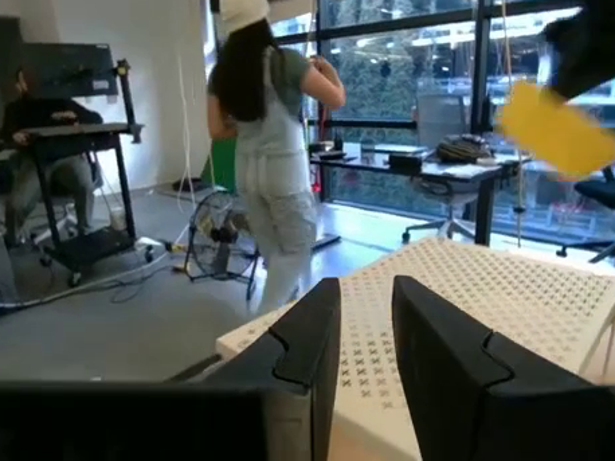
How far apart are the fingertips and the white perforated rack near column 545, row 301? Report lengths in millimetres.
322 mm

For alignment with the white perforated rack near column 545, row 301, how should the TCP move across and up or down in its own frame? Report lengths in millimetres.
right: 179 mm, down: 134 mm

